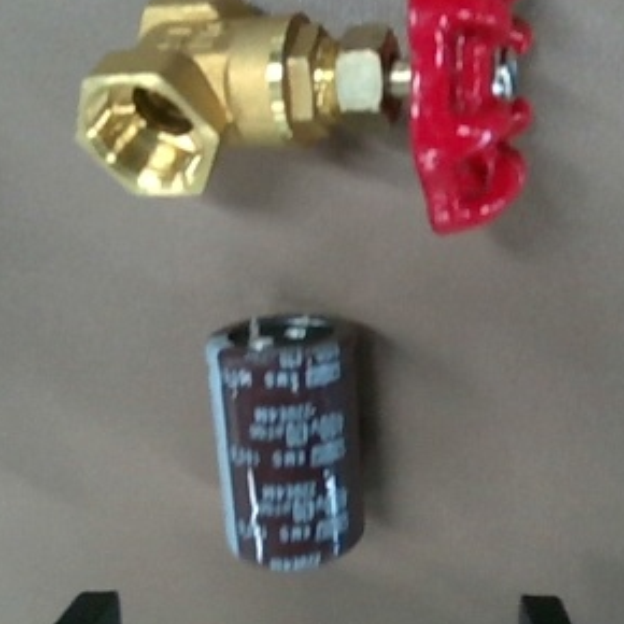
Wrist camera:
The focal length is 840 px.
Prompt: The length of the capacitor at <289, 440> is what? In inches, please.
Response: 2.0 inches or so.

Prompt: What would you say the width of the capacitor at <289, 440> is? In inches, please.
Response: Just about 1.1 inches.

